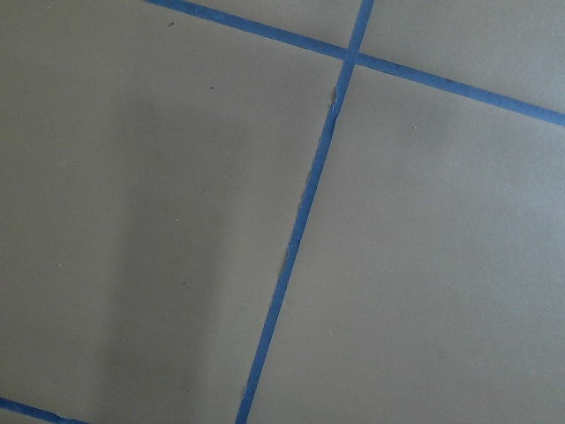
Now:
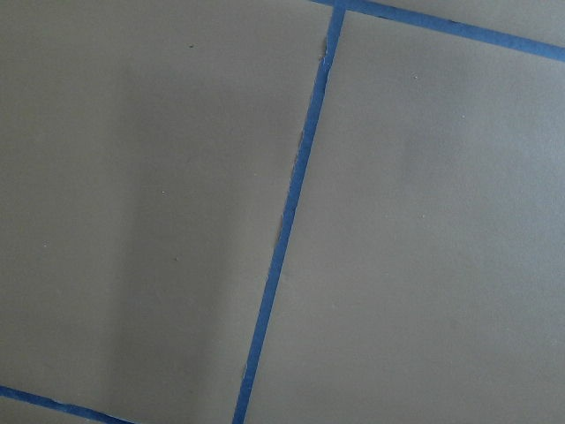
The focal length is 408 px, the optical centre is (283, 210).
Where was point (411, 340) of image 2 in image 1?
[402, 367]
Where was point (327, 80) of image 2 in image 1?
[334, 126]
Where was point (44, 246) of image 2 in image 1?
[59, 265]
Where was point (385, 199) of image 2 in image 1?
[383, 235]
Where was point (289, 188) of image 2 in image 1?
[295, 221]
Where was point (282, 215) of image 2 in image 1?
[288, 246]
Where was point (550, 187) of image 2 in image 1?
[531, 232]
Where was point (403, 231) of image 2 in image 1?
[398, 266]
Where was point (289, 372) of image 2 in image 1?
[286, 394]
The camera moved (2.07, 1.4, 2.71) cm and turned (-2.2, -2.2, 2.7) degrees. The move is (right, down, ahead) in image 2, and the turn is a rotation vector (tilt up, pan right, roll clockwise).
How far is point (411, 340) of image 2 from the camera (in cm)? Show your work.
Match in image 1: (402, 367)
Lens distortion: small
Corrected for the turn = (402, 367) rotated by (2.2, 2.2, -2.7) degrees = (424, 345)
Shift in x = 424 − 411 = 13 px
Pixels from centre = 424 − 283 = 141 px
Depth = (focal length × move right − pixels from centre × move ahead) ÷ shift = (408 × 2.07 − 141 × 2.71) ÷ 13 = (844.56 − 382.11) ÷ 13 = 462.45 ÷ 13 = 35.6 cm
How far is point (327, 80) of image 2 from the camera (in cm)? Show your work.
Match in image 1: (334, 126)
Lens distortion: small
Corrected for the turn = (334, 126) rotated by (2.2, 2.2, -2.7) degrees = (346, 106)
Shift in y = 106 − 80 = 26 px
Pixels from centre = 106 − 210 = -104 px
Depth = (focal length × move down − pixels from centre × move ahead) ÷ shift = (408 × 1.4 − (-104) × 2.71) ÷ 26 = (571.2 − (-281.84)) ÷ 26 = 853.04 ÷ 26 = 32.8 cm
